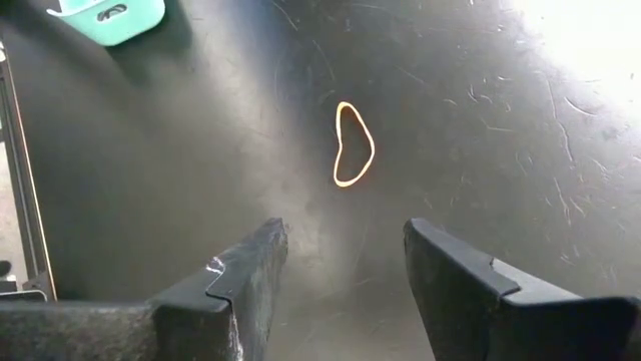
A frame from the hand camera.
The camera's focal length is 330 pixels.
### Work out how far left or right the light teal basket located at (110,20) is from the claw. I need it in centimeters. Just the number. Count right as positive.
-22.4

### By how much should the gripper move forward to bring its tips level with the light teal basket located at (110,20) (centimeters)? Just the number.
26.8

